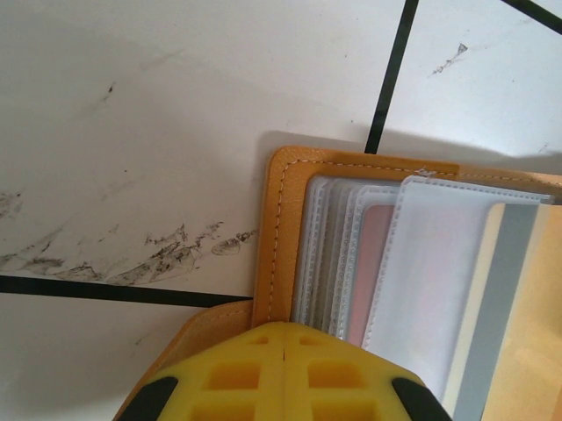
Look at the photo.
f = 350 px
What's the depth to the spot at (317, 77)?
86 mm
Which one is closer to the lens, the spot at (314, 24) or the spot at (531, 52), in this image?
the spot at (314, 24)
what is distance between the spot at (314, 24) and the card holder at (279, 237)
52 mm
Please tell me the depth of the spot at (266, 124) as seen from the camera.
84 mm
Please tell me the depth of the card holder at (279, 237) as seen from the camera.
88 mm
